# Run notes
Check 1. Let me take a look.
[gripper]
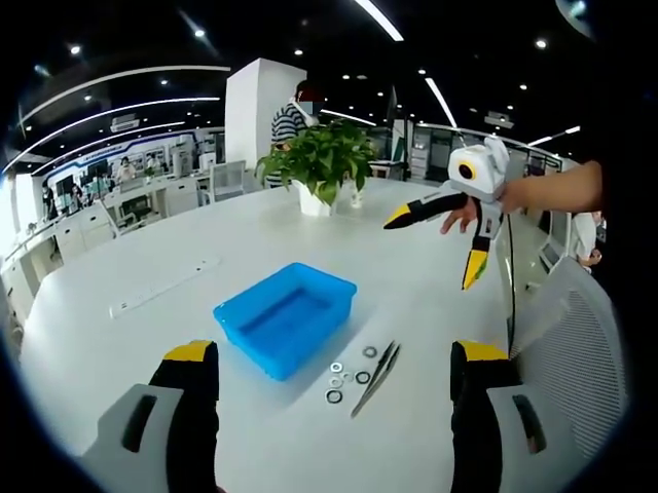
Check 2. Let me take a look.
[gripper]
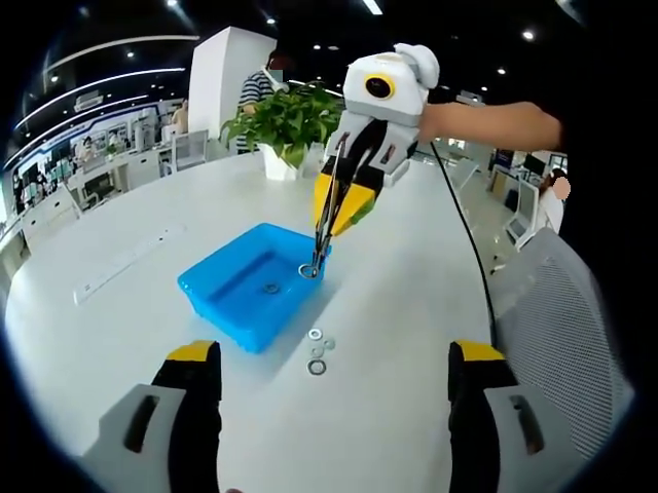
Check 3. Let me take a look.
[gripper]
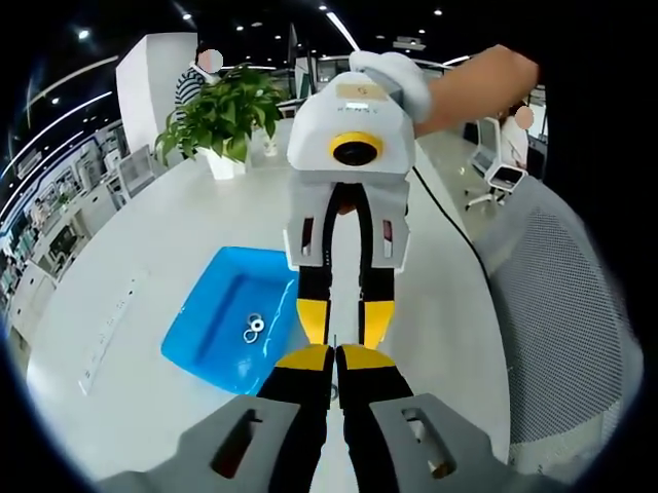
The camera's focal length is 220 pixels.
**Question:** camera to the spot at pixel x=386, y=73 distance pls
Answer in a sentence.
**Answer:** I'd estimate 9.0 cm.

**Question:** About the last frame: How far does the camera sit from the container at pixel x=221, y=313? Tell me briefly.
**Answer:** 24.5 cm.

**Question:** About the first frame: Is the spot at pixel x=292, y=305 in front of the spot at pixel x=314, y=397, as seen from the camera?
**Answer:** No.

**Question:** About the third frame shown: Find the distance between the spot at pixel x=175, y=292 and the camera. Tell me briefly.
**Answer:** Depth: 27.4 cm.

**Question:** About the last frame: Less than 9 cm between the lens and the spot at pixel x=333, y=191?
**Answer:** No.

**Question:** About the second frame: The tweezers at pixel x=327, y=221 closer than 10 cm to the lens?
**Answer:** No.

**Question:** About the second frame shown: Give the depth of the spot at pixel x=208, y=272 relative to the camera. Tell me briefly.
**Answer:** Looks like 24.0 cm.

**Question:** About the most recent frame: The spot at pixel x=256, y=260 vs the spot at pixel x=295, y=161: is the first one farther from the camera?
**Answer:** Yes.

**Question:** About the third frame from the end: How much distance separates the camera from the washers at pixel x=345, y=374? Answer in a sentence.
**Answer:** It's about 22.4 cm away.

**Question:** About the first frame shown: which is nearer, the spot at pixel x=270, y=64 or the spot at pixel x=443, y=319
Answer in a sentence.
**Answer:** I'd say the spot at pixel x=443, y=319.

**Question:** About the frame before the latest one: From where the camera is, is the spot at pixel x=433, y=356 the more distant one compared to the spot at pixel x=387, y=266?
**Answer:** No.

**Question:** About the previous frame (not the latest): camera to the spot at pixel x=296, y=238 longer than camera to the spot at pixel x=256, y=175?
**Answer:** No.

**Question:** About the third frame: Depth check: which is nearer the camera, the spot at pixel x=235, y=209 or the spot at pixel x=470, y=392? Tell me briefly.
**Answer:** The spot at pixel x=470, y=392.

